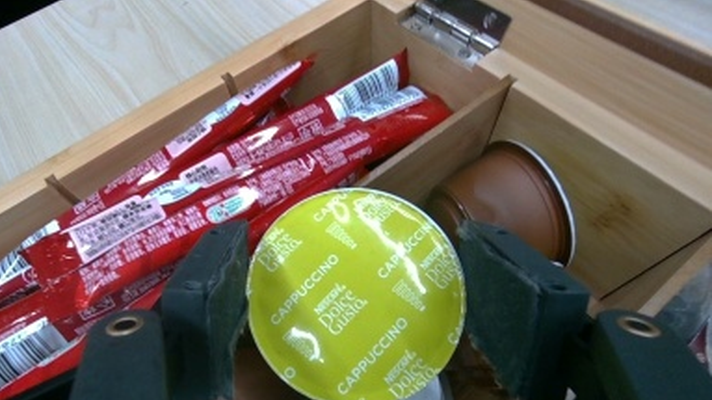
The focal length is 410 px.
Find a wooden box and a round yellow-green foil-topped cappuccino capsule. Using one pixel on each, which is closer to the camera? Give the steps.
Wooden box: pixel (562, 93), depth ≈ 12.6 cm
Round yellow-green foil-topped cappuccino capsule: pixel (357, 289), depth ≈ 8.3 cm
Depths: 8.3 < 12.6
Answer: round yellow-green foil-topped cappuccino capsule
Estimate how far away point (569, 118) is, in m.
0.121
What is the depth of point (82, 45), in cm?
29.6
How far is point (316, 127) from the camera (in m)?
0.144
